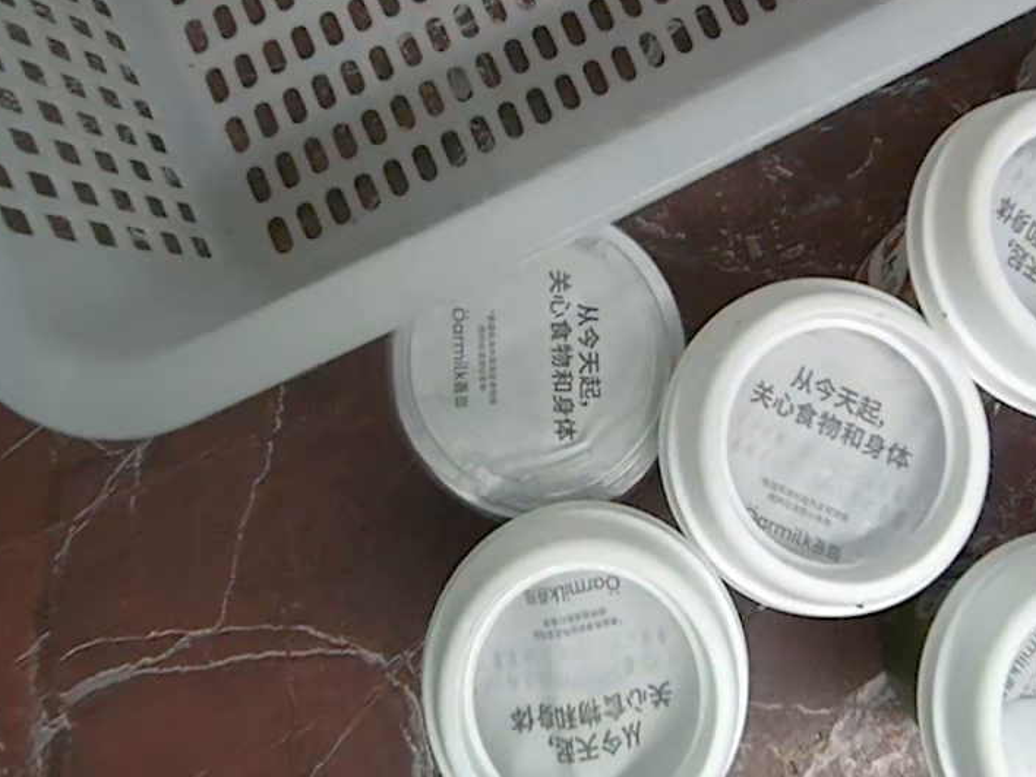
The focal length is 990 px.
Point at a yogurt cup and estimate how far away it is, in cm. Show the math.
Position in the image: (584, 646)
Edges: (422, 685), (747, 685)
Size in pixels = 747 − 422 = 325 px
Actual size ≈ 6.8 cm
Depth = focal length × actual size ÷ size in pixels = 990 × 6.8 ÷ 325 = 20.7 cm
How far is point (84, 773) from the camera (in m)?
0.28
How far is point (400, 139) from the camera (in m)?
0.29
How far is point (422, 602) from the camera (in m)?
0.29
